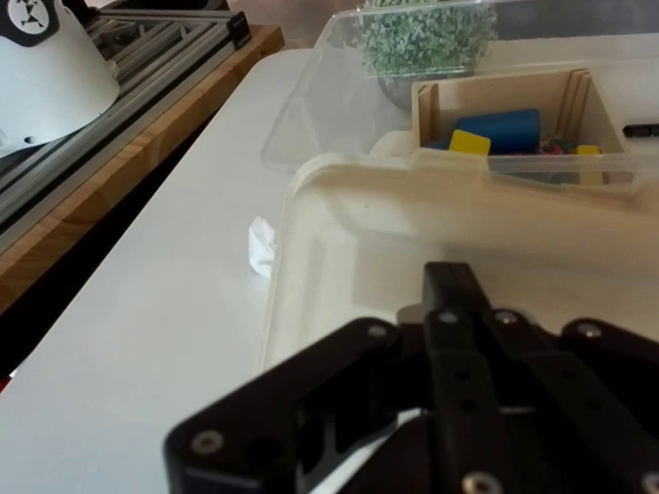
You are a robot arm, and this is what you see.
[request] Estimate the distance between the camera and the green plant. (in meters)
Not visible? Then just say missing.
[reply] Around 0.373 metres
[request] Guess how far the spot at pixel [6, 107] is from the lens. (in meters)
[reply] Around 0.516 metres
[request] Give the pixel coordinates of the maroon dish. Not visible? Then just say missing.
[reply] missing
